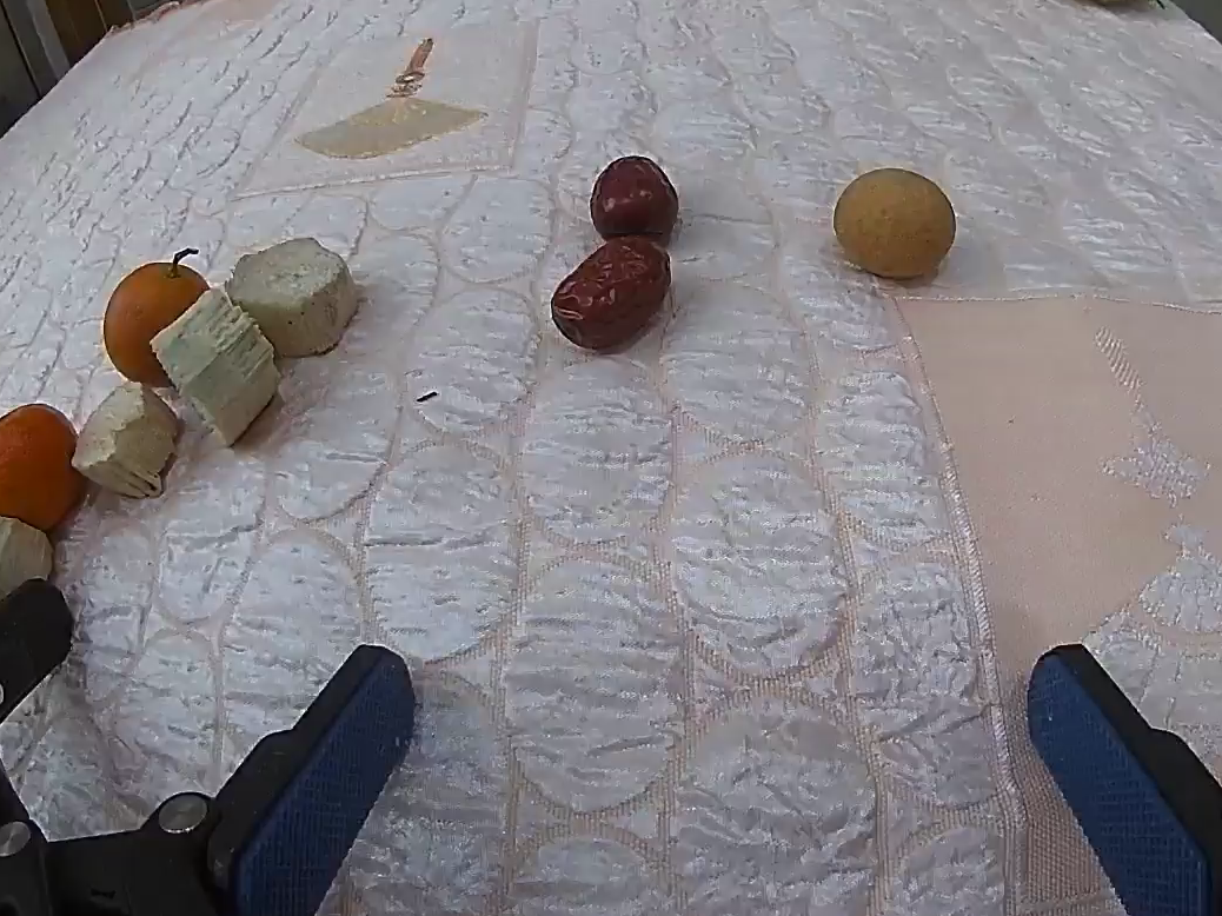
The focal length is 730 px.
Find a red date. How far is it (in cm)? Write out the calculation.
Location: (617, 291)
Edge pixels: (568, 338), (662, 249)
Size in the image = √((662 - 568)² + (338 - 249)²) = 129 px
True size ≈ 2.8 cm
Distance = focal length × true size / size in the image = 730 × 2.8 / 129 = 15.8 cm
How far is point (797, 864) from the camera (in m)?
0.094
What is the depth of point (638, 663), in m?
0.114
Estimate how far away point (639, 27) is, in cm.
26.5
